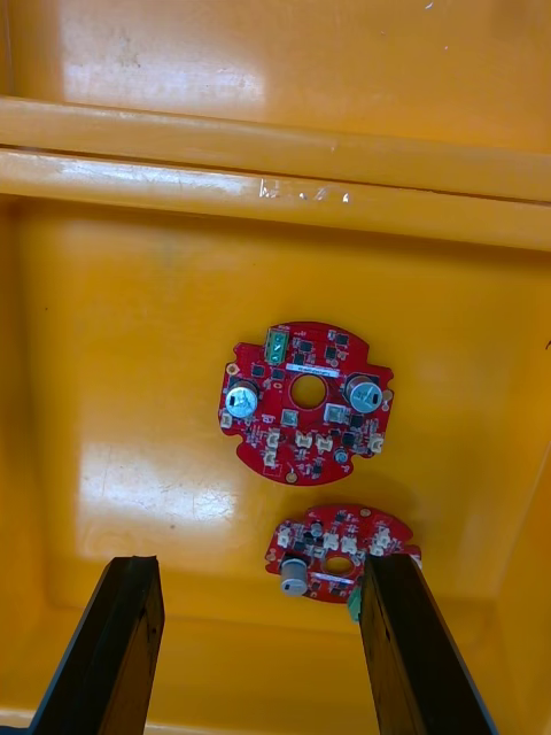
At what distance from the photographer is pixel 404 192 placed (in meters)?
0.156

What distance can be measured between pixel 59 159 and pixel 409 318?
17.5 cm

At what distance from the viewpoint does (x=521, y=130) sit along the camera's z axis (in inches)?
8.08

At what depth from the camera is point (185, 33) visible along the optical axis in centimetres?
19.8

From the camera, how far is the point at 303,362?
0.241 metres

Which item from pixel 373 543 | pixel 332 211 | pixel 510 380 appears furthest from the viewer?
pixel 373 543

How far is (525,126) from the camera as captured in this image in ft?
0.672

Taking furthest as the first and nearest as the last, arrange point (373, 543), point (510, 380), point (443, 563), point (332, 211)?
1. point (443, 563)
2. point (373, 543)
3. point (510, 380)
4. point (332, 211)

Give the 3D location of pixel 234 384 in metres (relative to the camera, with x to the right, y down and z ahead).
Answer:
(-0.016, 0.015, 0.239)

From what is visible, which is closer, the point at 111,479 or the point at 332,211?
the point at 332,211

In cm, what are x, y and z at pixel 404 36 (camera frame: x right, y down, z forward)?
(6.1, -14.0, 19.5)

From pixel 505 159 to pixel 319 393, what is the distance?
0.455ft

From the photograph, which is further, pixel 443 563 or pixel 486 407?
pixel 443 563

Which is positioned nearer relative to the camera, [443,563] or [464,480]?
[464,480]

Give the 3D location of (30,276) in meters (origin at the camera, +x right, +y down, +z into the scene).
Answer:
(-0.123, -0.042, 0.235)

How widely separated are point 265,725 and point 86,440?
198mm

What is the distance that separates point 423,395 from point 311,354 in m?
0.068

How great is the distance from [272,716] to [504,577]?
0.554 ft

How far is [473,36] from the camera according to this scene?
0.637ft

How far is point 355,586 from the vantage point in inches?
11.41

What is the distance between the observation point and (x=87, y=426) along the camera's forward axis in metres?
0.264

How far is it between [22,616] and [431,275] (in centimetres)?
32.0

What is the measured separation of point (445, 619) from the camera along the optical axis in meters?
0.303
